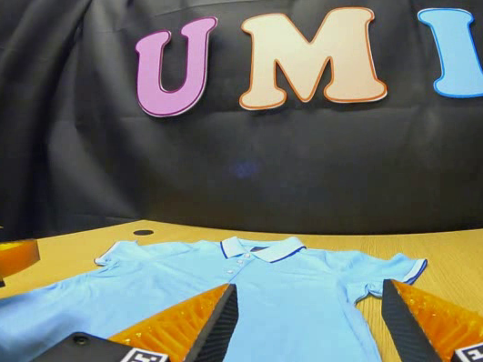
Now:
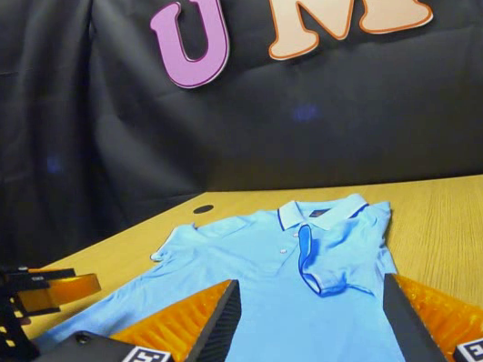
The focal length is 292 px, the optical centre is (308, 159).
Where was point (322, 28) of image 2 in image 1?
[291, 88]
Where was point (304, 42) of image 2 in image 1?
[272, 97]
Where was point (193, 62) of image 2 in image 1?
[166, 92]
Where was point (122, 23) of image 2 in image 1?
[109, 35]
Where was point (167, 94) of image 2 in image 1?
[132, 116]
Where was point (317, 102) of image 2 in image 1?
[270, 153]
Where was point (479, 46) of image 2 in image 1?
[420, 125]
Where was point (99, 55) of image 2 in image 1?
[77, 60]
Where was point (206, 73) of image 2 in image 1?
[176, 106]
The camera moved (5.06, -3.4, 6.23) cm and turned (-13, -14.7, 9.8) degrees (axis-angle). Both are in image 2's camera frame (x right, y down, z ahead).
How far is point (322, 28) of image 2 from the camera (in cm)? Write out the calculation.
In image 1: (291, 88)
Lens distortion: too large to triangulate
Depth ≈ 56.2 cm
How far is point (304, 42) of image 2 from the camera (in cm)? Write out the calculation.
In image 1: (272, 97)
Lens distortion: too large to triangulate
Depth ≈ 58.3 cm
